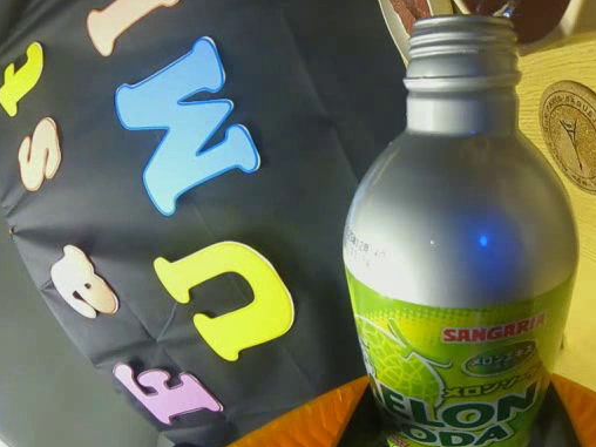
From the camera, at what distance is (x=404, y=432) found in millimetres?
107

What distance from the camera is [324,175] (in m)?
0.72

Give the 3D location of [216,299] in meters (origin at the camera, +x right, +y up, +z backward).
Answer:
(-0.192, -0.185, -0.836)

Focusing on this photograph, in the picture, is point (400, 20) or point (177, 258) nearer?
point (400, 20)

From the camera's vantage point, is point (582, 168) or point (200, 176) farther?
point (200, 176)

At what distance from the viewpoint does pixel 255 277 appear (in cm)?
80.3

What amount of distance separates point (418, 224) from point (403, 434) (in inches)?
3.48

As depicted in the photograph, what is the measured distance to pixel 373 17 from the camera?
0.61 metres

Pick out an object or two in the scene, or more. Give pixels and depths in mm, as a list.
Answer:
- bottle (459, 262): 70 mm
- coaster (582, 137): 183 mm

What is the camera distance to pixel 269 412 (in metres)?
0.92

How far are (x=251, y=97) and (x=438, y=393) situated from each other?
2.318ft

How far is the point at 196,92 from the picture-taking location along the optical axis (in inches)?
28.45

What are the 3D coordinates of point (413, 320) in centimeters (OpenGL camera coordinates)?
(2.4, -2.5, -7.9)

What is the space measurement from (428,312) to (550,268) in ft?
0.10

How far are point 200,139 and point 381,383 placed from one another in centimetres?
72.5

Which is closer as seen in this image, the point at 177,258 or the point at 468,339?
the point at 468,339

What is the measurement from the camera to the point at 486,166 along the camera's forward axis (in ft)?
0.23

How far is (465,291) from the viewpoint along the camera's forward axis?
71mm
